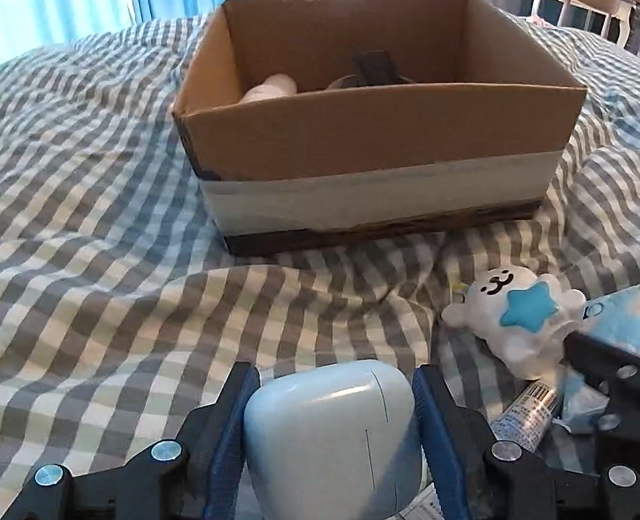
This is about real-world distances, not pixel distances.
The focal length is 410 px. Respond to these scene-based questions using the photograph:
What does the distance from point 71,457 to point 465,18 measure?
408 mm

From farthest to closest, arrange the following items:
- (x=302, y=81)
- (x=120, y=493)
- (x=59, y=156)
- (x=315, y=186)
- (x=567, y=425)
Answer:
(x=302, y=81) > (x=59, y=156) > (x=315, y=186) > (x=567, y=425) > (x=120, y=493)

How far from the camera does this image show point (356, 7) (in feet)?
0.989

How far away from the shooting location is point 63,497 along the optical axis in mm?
55

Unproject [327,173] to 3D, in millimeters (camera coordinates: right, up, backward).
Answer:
(4, 44, -206)

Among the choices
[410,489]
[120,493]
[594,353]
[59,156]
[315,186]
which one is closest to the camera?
[120,493]

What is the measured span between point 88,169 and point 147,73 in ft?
0.710

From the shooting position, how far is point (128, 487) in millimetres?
62

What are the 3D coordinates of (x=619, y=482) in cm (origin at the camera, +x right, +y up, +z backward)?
(6.0, -4.5, -5.6)

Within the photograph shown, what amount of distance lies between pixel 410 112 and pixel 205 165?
0.342ft

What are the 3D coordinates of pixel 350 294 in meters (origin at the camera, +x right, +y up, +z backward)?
(0.017, -0.020, -0.234)

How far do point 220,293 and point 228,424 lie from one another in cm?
11.1

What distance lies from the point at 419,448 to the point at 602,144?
369mm

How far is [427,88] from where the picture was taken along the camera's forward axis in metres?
0.174

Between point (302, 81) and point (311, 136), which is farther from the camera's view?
point (302, 81)

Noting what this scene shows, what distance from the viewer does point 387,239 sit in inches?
10.07

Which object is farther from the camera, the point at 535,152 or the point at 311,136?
the point at 535,152

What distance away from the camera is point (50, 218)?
20.6 centimetres

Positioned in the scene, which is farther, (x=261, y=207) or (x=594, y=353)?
(x=261, y=207)

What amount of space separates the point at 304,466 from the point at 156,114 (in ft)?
1.157

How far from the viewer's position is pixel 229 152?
0.191 m

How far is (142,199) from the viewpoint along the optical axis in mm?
264

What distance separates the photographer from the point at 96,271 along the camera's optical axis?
182 mm
